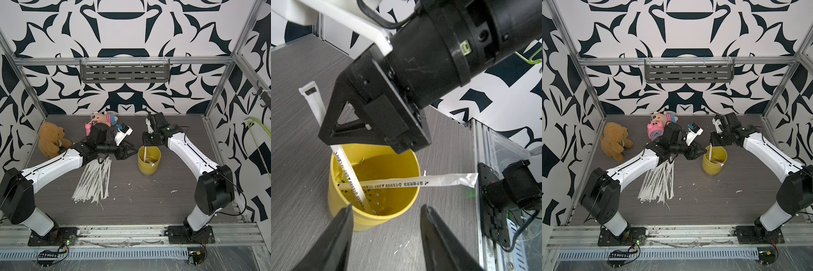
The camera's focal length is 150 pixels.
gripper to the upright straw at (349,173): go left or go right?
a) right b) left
b)
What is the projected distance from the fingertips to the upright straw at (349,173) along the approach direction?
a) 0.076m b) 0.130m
a)
